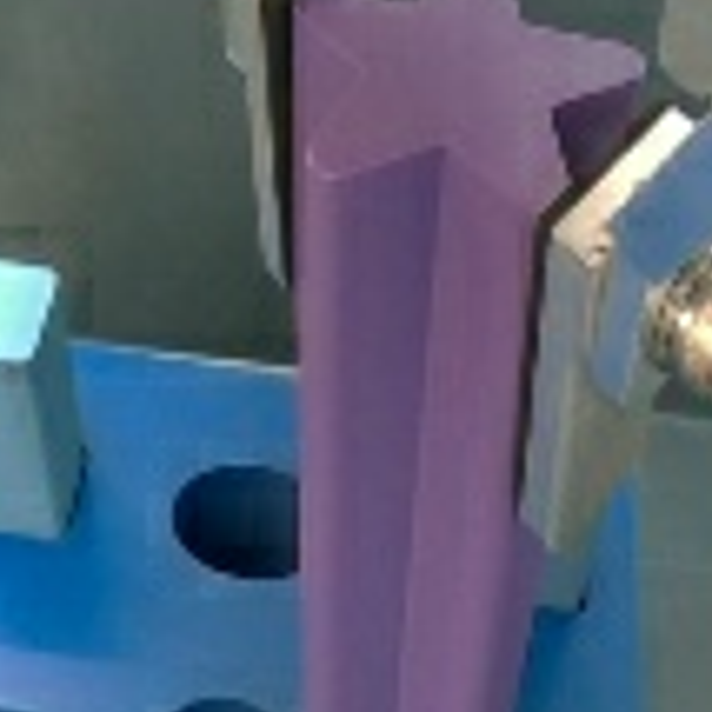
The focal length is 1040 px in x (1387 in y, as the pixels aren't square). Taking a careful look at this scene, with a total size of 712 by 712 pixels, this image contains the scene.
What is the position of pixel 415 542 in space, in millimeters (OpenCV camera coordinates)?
(9, 21, 156)

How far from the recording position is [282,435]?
31.2 cm

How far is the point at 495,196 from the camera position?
0.388 feet

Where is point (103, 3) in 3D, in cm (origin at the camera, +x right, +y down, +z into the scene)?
(-8.3, -8.6, 36.0)

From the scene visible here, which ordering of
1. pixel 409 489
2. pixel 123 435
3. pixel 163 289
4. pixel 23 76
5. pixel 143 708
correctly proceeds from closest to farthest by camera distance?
pixel 409 489 → pixel 143 708 → pixel 123 435 → pixel 23 76 → pixel 163 289

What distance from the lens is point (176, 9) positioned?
1.178ft

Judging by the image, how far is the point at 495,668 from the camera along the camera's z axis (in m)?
0.16

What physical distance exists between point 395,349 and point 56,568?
17.3cm

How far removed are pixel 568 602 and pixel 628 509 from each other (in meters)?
0.04

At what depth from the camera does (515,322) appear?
0.12 meters

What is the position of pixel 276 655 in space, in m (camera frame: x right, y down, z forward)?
(-0.021, 0.059, 0.268)

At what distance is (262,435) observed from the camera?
311mm

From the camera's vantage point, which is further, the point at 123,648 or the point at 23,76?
the point at 23,76

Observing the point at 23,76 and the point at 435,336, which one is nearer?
the point at 435,336

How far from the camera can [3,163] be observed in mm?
383

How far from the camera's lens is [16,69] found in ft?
1.21

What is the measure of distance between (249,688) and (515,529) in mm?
136

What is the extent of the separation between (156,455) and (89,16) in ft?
0.41

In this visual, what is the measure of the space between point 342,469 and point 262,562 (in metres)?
0.18

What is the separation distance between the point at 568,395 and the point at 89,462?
0.21 meters

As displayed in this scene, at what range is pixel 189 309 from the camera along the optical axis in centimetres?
40.5

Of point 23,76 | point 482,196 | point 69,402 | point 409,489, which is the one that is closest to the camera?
point 482,196

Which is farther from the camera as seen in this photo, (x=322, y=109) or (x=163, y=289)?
(x=163, y=289)
